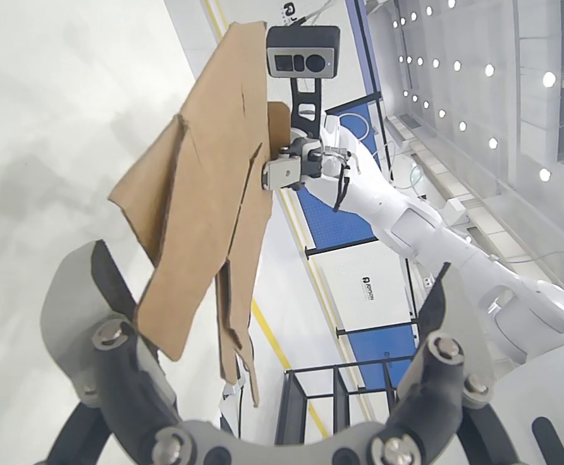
- the surface at x=391, y=23 or the surface at x=557, y=253 in front: the surface at x=557, y=253
- line length the surface at x=318, y=306 to the surface at x=391, y=23: 5.83 m
- farther of the surface at x=318, y=306 and the surface at x=291, y=5: the surface at x=318, y=306
- the surface at x=2, y=354 range from camera: 0.20 m
- camera depth of the surface at x=375, y=278: 3.70 m
- the surface at x=383, y=48 depth from viewpoint: 6.22 m
- spatial distance the surface at x=557, y=253 to the surface at x=375, y=278: 2.84 m
